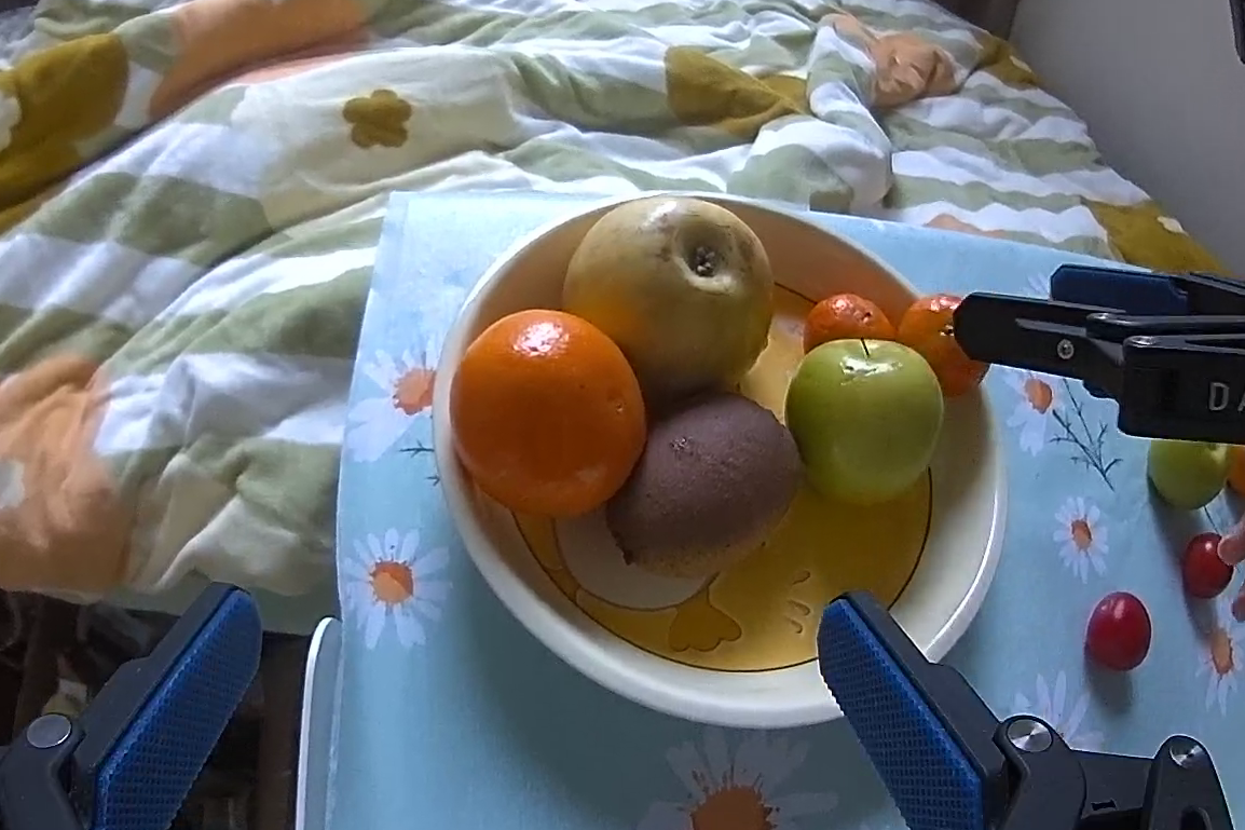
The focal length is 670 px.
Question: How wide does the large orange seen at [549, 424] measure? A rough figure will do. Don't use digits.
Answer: Fifty-three millimetres.

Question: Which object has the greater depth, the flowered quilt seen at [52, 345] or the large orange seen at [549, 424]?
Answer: The flowered quilt.

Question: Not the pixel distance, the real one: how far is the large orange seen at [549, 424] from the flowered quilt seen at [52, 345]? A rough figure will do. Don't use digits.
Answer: Five hundred eighteen millimetres.

